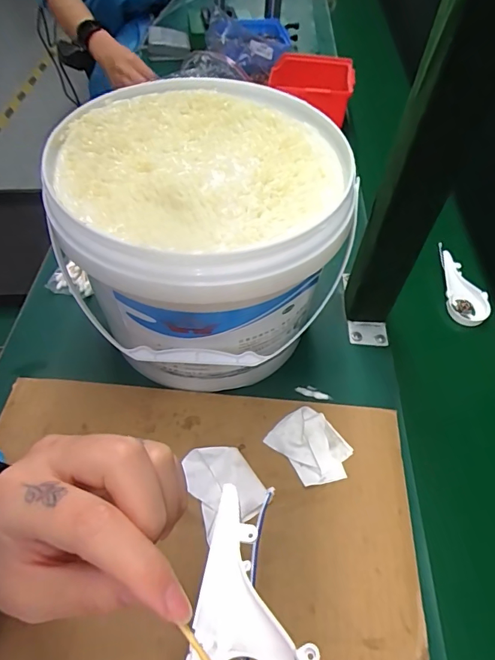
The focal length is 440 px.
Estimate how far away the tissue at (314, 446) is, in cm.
37.3
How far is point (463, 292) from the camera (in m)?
0.501
